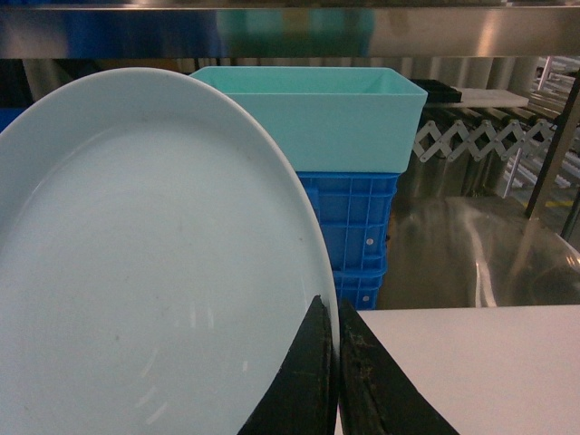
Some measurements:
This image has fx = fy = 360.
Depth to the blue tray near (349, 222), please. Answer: Roughly 51.2cm.
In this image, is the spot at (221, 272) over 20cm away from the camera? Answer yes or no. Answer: no
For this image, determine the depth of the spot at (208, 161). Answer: The camera is 12.5cm from the spot at (208, 161).
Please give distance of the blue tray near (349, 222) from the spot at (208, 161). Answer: I'd say 40.1cm.
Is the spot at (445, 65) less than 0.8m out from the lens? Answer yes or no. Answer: no
